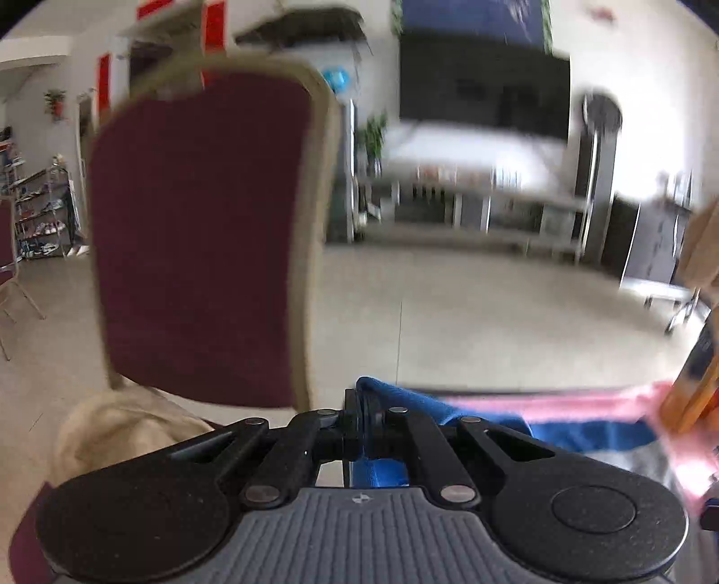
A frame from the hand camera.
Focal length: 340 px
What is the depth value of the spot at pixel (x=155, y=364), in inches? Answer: Around 15.7 inches.
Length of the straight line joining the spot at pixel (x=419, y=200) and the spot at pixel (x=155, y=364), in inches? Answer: Looks like 79.6 inches.
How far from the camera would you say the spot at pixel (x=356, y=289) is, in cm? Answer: Approximately 171.5 centimeters.
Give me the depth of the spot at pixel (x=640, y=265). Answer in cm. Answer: About 169.8 centimeters from the camera.
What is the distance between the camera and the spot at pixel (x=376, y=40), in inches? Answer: About 63.7 inches from the camera.
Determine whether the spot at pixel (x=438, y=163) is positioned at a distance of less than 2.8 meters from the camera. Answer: Yes.
